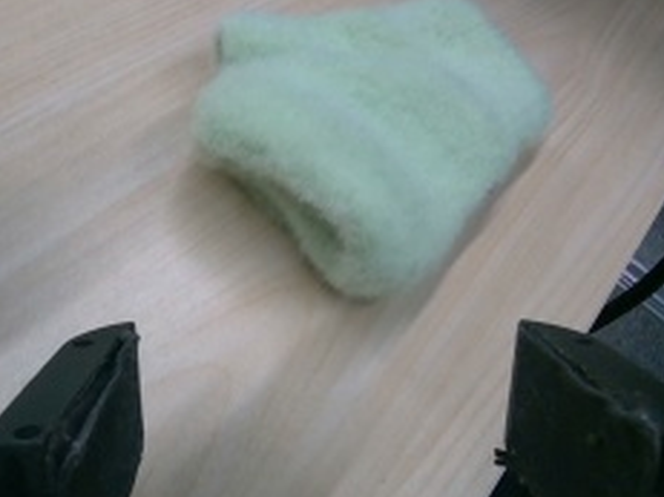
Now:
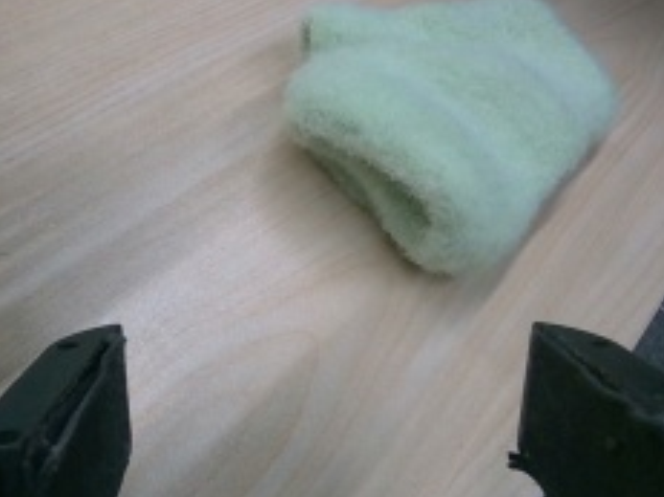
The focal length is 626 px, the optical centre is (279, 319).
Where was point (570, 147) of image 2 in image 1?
[497, 159]
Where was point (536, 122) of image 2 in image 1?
[459, 133]
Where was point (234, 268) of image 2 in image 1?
[141, 299]
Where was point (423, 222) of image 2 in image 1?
[337, 246]
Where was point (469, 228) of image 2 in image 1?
[384, 251]
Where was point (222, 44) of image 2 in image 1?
[137, 56]
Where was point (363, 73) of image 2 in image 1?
[273, 88]
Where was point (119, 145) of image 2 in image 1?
[19, 170]
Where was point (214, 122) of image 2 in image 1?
[124, 141]
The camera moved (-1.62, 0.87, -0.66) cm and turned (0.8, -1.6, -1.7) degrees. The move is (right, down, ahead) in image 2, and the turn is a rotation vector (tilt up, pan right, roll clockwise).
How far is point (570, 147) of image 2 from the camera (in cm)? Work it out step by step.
Match in image 1: (497, 159)
Lens distortion: small
Without the rotation = (497, 159) rotated by (-0.8, 1.6, 1.7) degrees = (521, 174)
Shift in x = 521 - 570 = -49 px
Pixels from centre = 521 - 279 = 242 px
Depth = (focal length * move right - pixels from centre * move ahead) / shift = (626 * (-1.62) - 242 * (-0.66)) / (-49) = (-1014.12 - (-159.72)) / (-49) = -854.4 / (-49) = 17.4 cm
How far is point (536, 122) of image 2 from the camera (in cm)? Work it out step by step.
Match in image 1: (459, 133)
Lens distortion: small
Without the rotation = (459, 133) rotated by (-0.8, 1.6, 1.7) degrees = (483, 147)
Shift in x = 483 - 536 = -53 px
Pixels from centre = 483 - 279 = 204 px
Depth = (focal length * move right - pixels from centre * move ahead) / shift = (626 * (-1.62) - 204 * (-0.66)) / (-53) = (-1014.12 - (-134.64)) / (-53) = -879.48 / (-53) = 16.6 cm
